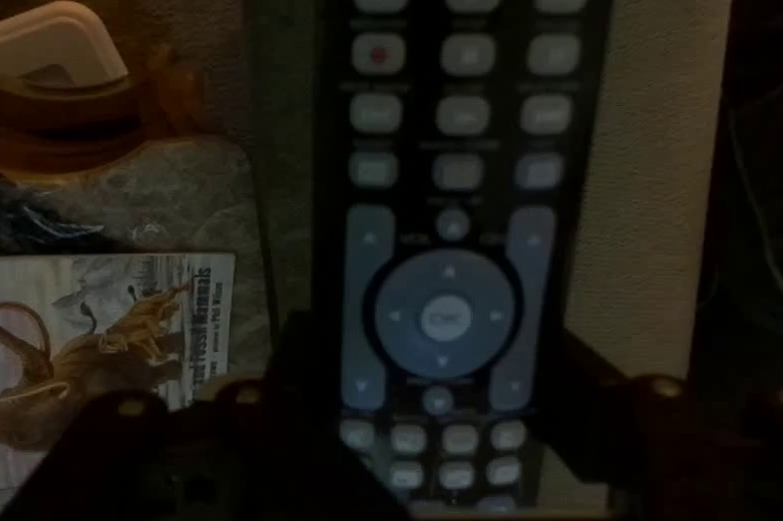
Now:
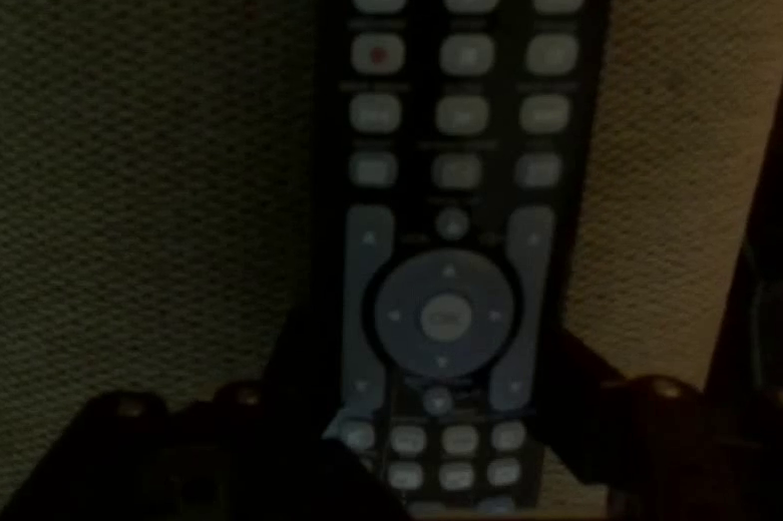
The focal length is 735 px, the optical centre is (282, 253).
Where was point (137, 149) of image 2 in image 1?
hidden
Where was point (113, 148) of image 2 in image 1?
hidden
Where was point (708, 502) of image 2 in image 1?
on the gripper
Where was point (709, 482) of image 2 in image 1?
on the gripper
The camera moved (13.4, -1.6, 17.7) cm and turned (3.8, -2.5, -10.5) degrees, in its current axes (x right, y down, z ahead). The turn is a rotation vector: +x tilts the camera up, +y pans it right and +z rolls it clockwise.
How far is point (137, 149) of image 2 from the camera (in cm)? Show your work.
In image 1: hidden, so can't triangulate
Depth ≈ 15.9 cm
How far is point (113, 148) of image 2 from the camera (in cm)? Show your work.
In image 1: hidden, so can't triangulate
Depth ≈ 16.0 cm
